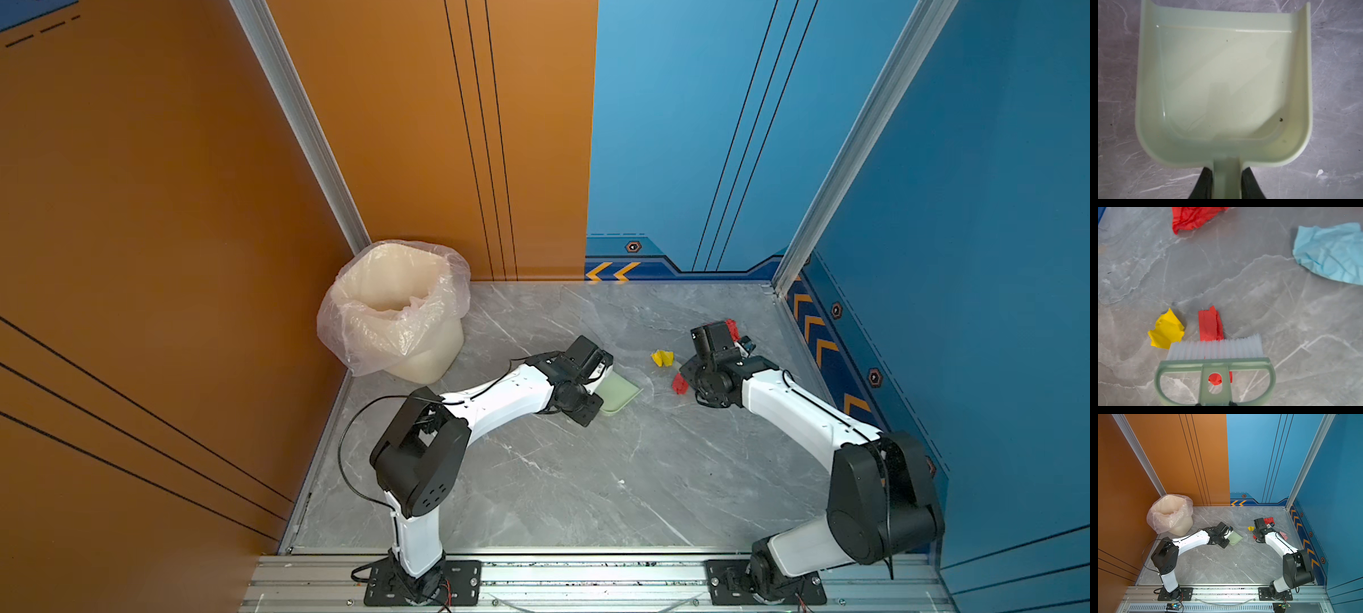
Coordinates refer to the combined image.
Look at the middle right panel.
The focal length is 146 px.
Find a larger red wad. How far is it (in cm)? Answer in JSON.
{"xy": [1195, 213], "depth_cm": 19.6}
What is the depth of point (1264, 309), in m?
0.172
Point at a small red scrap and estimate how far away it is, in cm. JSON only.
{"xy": [1209, 324], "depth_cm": 19.1}
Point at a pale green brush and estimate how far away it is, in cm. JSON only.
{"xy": [1215, 364], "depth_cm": 11.2}
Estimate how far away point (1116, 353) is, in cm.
26.9
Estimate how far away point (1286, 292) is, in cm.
16.3
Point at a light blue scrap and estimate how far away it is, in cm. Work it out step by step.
Pixel: (1345, 253)
Opposite edges: (1349, 282), (1358, 223)
Span in the image = √((1358 − 1349)² + (282 − 223)²) = 60 px
Physical span ≈ 5.7 cm
Depth = focal length × physical span ÷ span in the image = 146 × 5.7 ÷ 60 = 13.9 cm
